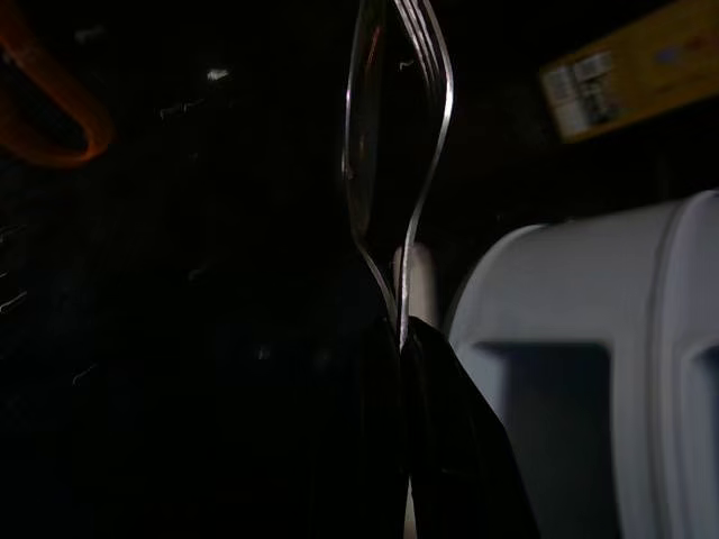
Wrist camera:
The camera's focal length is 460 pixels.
- So which is further, the spot at pixel column 519, row 93 or the spot at pixel column 634, row 445?
- The spot at pixel column 519, row 93.
- Kindly provide the distance between the spot at pixel column 128, row 227 and the spot at pixel column 452, row 311.
- 150 mm.
- Estimate the camera's range to the spot at pixel column 128, row 227.
- 152 mm.
